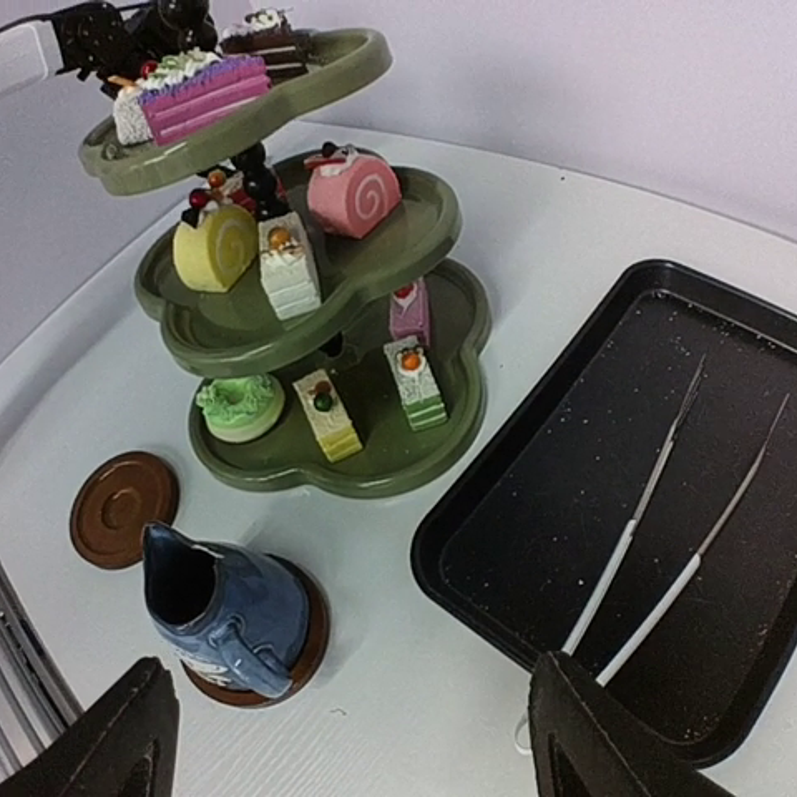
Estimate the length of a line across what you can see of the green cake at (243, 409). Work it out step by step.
Actual size ≈ 6.8 cm
Edges: (201, 414), (283, 406)
Size in the image = √((283 - 201)² + (414 - 406)²) = 82 px
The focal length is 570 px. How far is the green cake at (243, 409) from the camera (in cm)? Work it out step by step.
Depth = focal length × actual size / size in the image = 570 × 6.8 / 82 = 47.3 cm
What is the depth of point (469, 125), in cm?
65.7
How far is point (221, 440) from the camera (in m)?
0.464
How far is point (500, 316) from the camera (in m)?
0.477
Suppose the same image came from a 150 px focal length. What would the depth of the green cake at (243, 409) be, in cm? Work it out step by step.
Depth = focal length × actual size / size in the image = 150 × 6.8 / 82 = 12.4 cm
